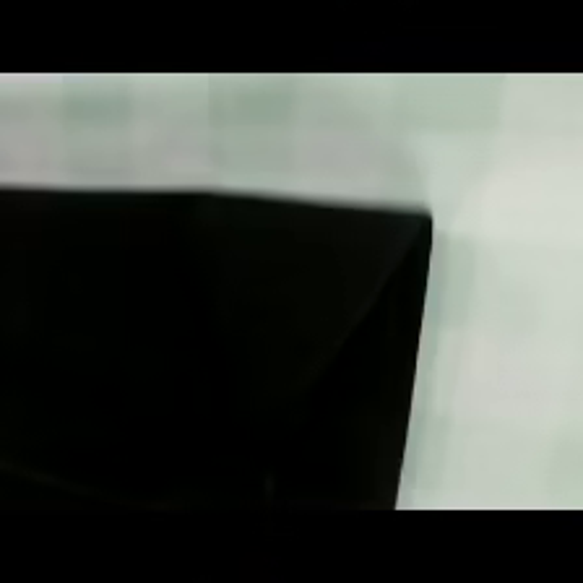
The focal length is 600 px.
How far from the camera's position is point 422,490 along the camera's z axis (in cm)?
28.6

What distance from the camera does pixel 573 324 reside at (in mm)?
241

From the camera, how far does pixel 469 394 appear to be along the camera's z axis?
26.5 cm
